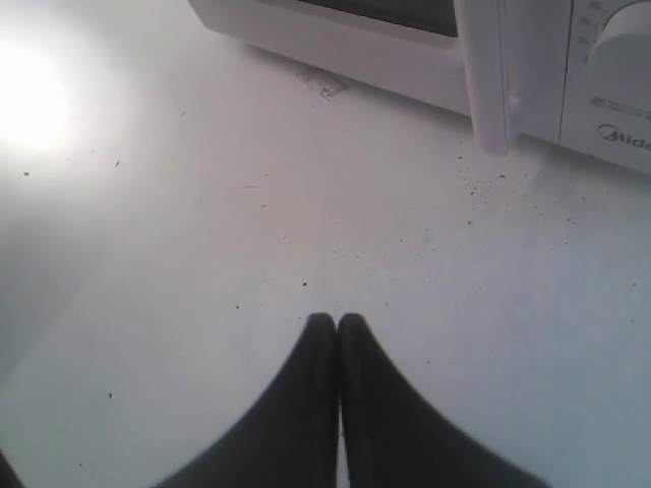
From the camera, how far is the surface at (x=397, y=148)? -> 369 mm.
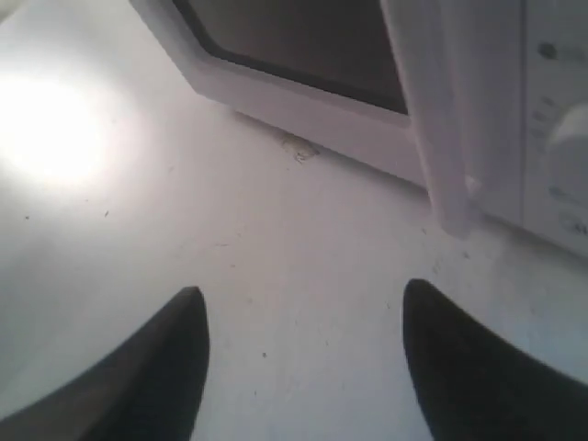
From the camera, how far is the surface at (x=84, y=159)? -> 501 mm.
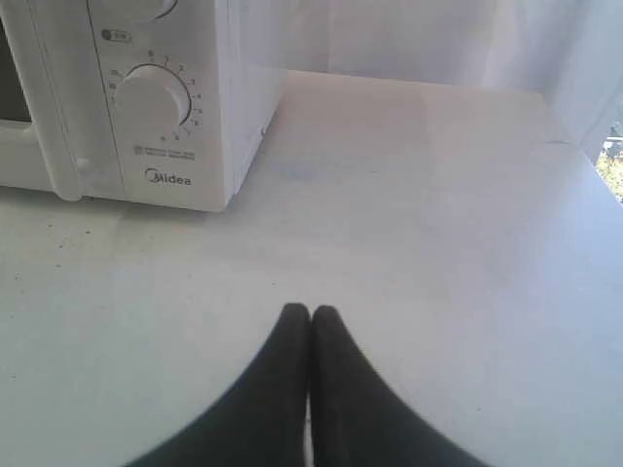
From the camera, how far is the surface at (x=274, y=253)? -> 377 mm.
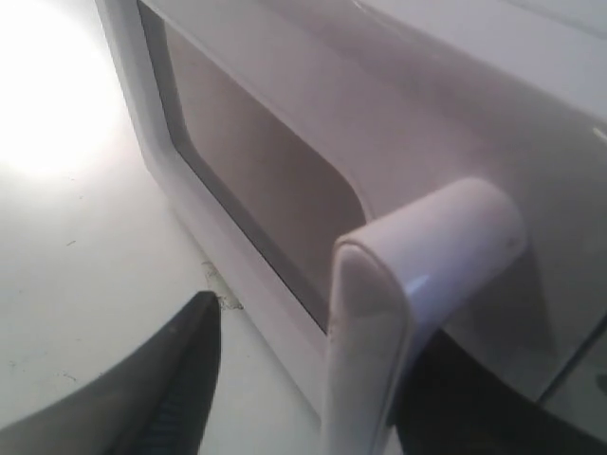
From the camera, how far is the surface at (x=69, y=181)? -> 442 mm.
